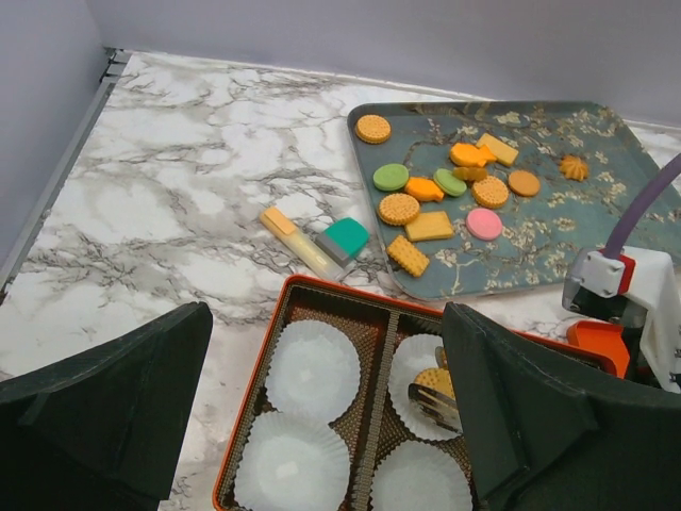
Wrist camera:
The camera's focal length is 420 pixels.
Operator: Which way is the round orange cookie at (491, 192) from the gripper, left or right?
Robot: right
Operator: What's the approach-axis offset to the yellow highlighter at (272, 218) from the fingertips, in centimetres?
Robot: 25.5
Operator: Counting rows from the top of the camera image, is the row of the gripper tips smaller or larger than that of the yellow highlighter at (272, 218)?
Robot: larger
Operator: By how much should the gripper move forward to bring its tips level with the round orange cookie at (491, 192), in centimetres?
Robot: 32.6
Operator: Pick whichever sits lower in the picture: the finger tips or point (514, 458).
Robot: point (514, 458)
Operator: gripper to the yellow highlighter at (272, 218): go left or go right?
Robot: left
